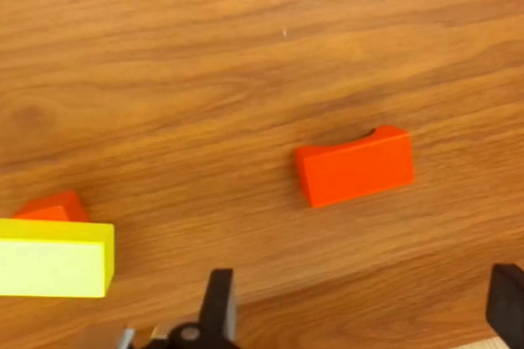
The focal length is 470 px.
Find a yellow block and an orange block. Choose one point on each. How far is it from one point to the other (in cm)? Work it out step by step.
Yellow block: pixel (31, 257), depth ≈ 21.4 cm
Orange block: pixel (348, 170), depth ≈ 25.0 cm
Difference in the image plane ≈ 15.5 cm
Depth difference = 25.0 - 21.4 = 3.6 cm
Total distance = √(difference in the image plane² + depth difference²) = √(15.5² + 3.6²) = 15.9 cm
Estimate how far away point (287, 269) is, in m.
0.303
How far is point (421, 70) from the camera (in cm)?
26.8
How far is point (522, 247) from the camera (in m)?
0.320
